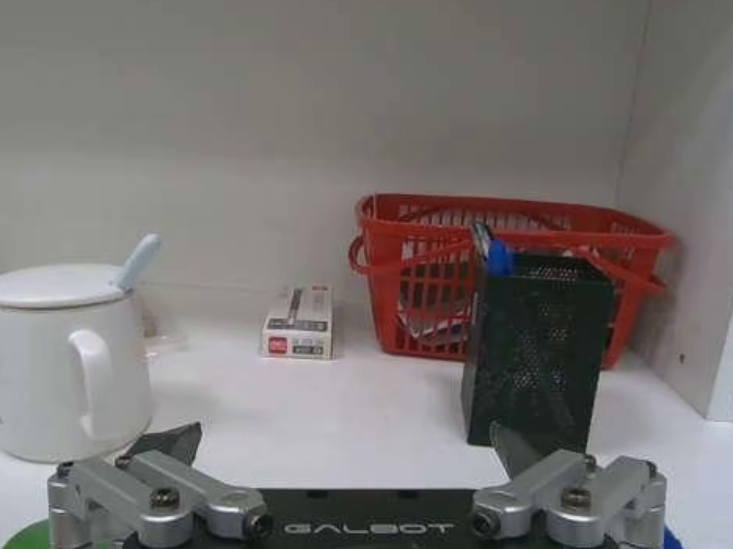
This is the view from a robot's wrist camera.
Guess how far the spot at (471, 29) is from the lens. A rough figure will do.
60 cm
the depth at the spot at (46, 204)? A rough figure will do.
66 cm
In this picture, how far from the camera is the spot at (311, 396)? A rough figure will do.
43 cm
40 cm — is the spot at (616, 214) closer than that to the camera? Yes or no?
no
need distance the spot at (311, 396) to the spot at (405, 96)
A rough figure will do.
33 cm
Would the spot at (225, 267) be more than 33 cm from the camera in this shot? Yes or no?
yes
